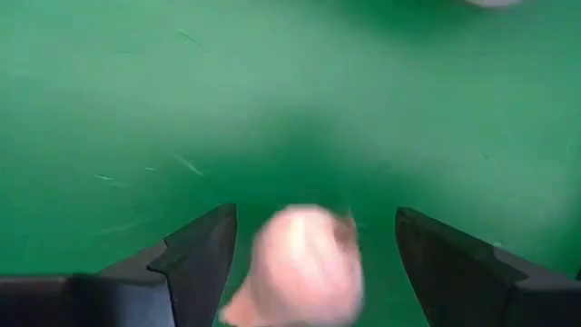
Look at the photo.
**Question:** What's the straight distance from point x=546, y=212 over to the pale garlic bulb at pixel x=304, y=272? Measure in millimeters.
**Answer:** 111mm

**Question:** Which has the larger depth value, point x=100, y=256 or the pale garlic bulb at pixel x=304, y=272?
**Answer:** point x=100, y=256

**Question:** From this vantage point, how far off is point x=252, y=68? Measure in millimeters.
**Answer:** 120mm

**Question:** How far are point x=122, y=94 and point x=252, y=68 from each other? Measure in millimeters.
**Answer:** 55mm

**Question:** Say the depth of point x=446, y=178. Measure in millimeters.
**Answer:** 125mm

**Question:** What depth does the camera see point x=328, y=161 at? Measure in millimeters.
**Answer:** 124mm

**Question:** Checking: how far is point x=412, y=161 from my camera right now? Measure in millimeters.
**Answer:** 124mm

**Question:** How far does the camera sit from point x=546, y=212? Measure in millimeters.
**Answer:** 126mm

